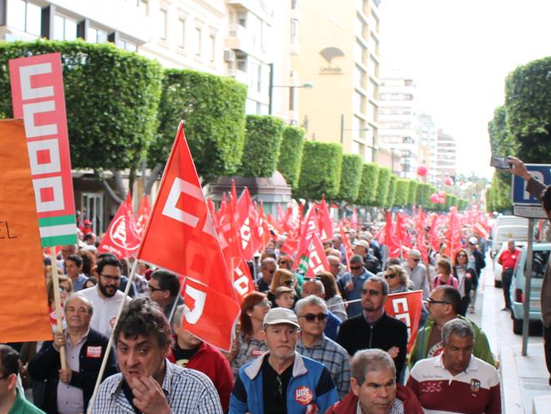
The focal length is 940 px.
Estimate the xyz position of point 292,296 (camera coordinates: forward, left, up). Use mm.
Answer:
(8808, -152, -835)

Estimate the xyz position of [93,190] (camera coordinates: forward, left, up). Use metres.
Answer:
(38.12, 7.42, 0.68)

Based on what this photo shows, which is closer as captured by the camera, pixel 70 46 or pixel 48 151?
pixel 48 151

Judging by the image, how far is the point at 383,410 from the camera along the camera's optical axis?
4804mm

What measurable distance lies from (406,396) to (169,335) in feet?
4.73

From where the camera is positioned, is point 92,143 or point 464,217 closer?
point 92,143

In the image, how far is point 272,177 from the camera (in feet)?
164

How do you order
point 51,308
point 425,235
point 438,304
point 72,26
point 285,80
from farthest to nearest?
point 285,80 → point 72,26 → point 425,235 → point 51,308 → point 438,304

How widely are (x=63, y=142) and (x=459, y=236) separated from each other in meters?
20.1

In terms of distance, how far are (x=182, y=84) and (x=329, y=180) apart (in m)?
29.4

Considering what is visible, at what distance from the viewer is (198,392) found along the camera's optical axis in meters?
4.25

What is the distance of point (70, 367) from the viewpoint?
21.1 ft

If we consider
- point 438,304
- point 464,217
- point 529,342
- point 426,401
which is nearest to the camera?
point 426,401

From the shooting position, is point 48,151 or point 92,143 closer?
point 48,151

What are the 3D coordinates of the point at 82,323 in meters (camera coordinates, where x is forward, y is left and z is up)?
(6.65, 1.38, -0.83)

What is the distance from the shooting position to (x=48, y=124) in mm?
5879

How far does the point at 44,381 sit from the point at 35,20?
29.3m

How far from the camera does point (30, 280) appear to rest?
3.25 metres

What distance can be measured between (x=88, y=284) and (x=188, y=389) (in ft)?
25.4

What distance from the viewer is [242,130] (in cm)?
3618

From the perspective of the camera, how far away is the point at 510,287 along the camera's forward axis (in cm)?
2330

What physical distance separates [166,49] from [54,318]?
4262 cm

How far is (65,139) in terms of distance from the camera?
19.1ft
